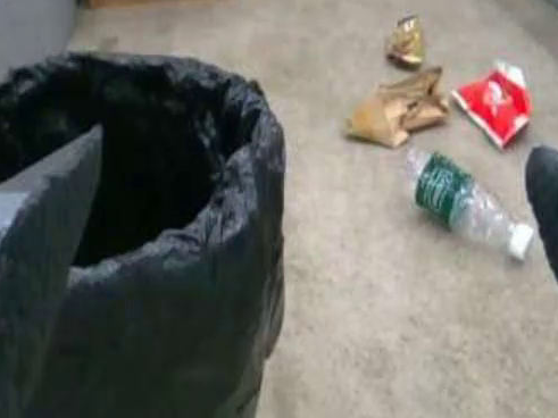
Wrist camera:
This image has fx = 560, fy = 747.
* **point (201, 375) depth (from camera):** 314 millimeters
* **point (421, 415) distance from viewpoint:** 556 millimeters
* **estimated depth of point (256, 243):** 308 millimeters
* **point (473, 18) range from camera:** 1324 millimeters
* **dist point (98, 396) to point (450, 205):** 544 millimeters
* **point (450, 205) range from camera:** 728 millimeters
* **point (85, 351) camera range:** 280 millimeters
